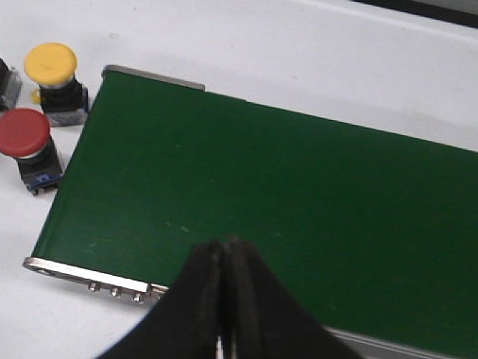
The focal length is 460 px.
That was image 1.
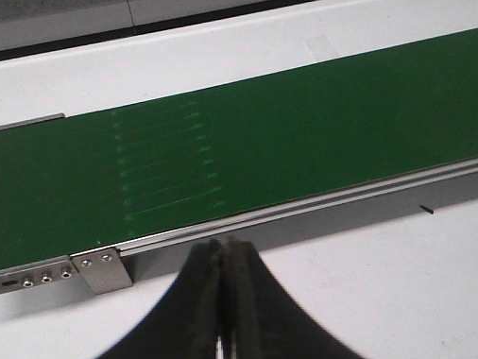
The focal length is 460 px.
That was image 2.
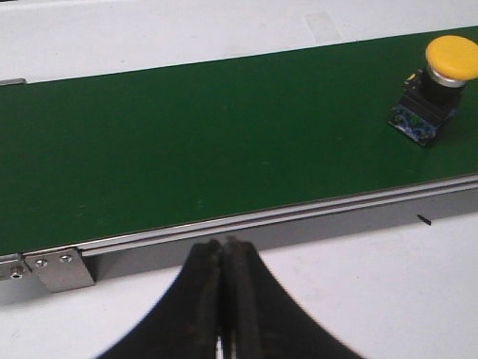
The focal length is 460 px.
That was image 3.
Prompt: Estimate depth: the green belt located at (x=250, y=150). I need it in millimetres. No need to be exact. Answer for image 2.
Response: 402 mm

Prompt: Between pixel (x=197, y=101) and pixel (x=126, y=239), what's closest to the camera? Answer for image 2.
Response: pixel (x=126, y=239)

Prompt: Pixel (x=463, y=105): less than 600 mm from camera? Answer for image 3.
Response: yes

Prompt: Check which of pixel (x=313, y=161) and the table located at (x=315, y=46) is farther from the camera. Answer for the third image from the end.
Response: the table located at (x=315, y=46)

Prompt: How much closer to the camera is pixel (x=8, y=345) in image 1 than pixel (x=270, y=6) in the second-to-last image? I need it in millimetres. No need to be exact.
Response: 314 mm

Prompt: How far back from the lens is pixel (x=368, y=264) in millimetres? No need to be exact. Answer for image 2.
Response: 411 mm

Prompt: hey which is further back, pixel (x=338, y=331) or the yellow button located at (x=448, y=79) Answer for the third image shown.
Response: pixel (x=338, y=331)

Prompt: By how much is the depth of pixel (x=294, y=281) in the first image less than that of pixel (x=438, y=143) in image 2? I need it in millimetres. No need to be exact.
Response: 99 mm

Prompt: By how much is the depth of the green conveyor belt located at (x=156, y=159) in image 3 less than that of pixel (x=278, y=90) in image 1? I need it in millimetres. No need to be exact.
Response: 101 mm

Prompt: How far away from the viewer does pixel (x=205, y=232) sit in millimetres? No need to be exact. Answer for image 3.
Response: 328 mm

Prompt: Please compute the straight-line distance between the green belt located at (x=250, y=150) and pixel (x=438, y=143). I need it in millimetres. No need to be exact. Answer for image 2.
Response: 158 mm

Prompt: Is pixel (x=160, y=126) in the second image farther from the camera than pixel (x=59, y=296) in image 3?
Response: yes

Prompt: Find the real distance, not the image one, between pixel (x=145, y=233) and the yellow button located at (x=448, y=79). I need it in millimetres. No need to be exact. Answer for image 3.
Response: 222 mm

